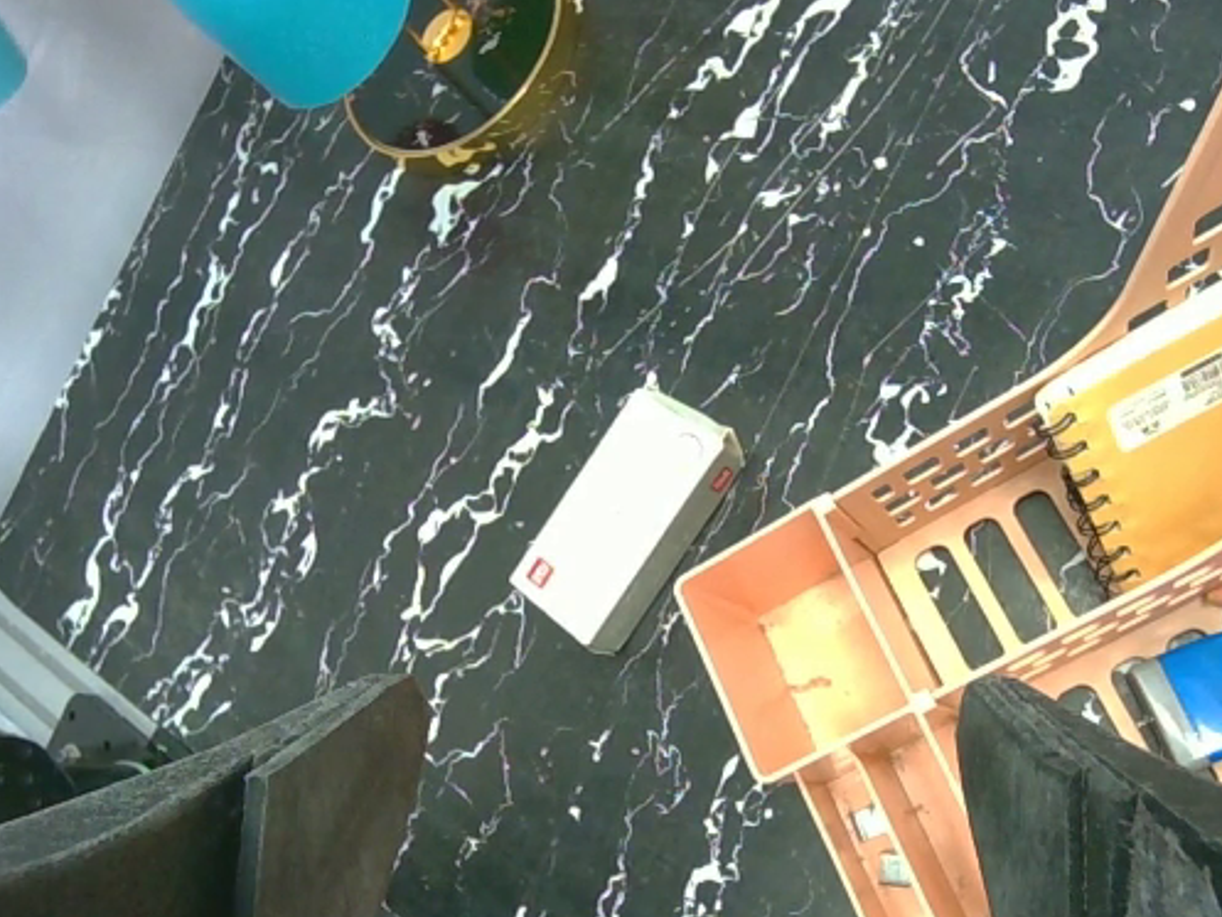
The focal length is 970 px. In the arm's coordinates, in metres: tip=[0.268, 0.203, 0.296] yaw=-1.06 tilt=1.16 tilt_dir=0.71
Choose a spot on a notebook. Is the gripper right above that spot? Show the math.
Notebook: at (1178, 428)
Spot straight below the gripper: (973, 768)
Offset right in the image ~ 0.088 m
Offset up in the image ~ 0.111 m
Image right, in the arm's axes = (cos(yaw), sin(yaw)) = (cos(-1.06), sin(-1.06)) = (0.489, -0.872)
Image up, in the arm's axes = (-sin(yaw), cos(yaw)) = (0.872, 0.489)
Move = offset right * image right + offset up * image up = 0.088 * (0.489, -0.872) + 0.111 * (0.872, 0.489) = (0.140, -0.022) m
Target = tip + move = (0.268, 0.203) + (0.140, -0.022) = (0.408, 0.181) m
Length of the move = sqrt(0.140**2 + (-0.022)**2) = 0.142 m
Lined up (within 0.02 m)? 0.142 >= 0.02, so no
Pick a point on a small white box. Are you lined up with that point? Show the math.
Small white box: at (652, 483)
Spot straight below the gripper: (973, 768)
Offset right in the image ~ -0.129 m
Offset up in the image ~ 0.128 m
Image right, in the arm's axes = (cos(yaw), sin(yaw)) = (cos(-1.06), sin(-1.06)) = (0.489, -0.872)
Image up, in the arm's axes = (-sin(yaw), cos(yaw)) = (0.872, 0.489)
Move = offset right * image right + offset up * image up = -0.129 * (0.489, -0.872) + 0.128 * (0.872, 0.489) = (0.049, 0.175) m
Target = tip + move = (0.268, 0.203) + (0.049, 0.175) = (0.317, 0.378) m
Length of the move = sqrt(0.049**2 + 0.175**2) = 0.182 m
Lined up (within 0.02 m)? 0.182 >= 0.02, so no
